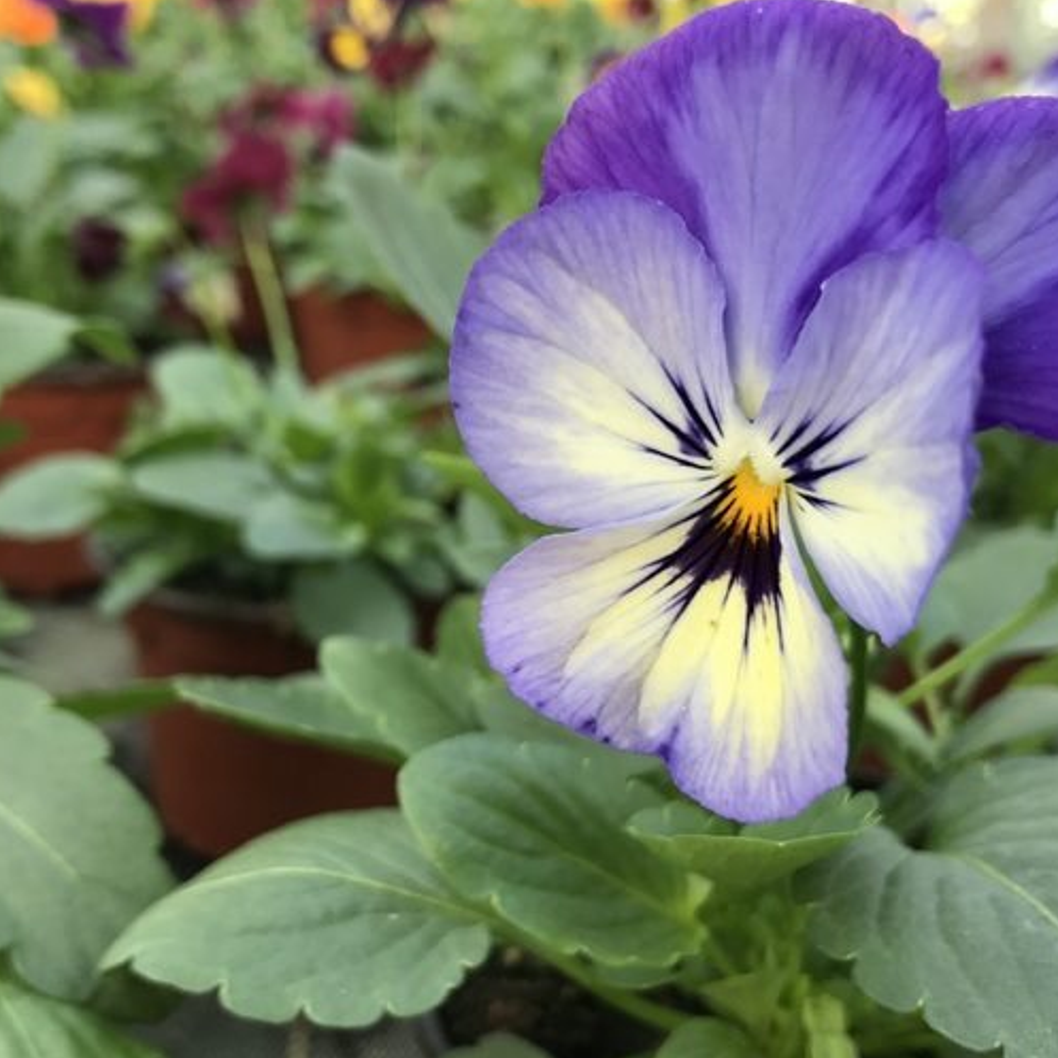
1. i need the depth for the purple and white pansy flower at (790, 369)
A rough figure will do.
approx. 7 inches
